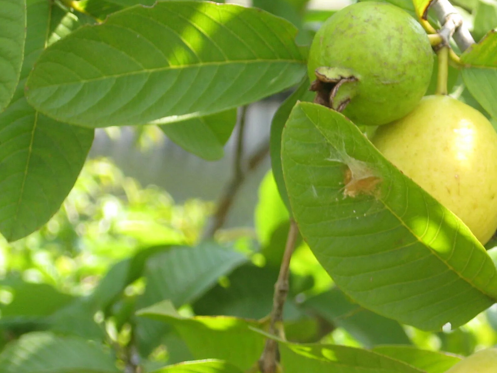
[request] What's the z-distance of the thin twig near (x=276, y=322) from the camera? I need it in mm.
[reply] 471 mm
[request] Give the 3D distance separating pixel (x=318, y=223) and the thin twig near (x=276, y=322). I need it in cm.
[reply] 9.3 cm
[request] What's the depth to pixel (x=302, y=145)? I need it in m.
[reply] 0.375 m
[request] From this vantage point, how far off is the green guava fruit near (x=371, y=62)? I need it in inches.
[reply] 15.8 in
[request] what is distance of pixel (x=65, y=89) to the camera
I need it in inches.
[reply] 17.0 in
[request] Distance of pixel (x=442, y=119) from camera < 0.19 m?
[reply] No
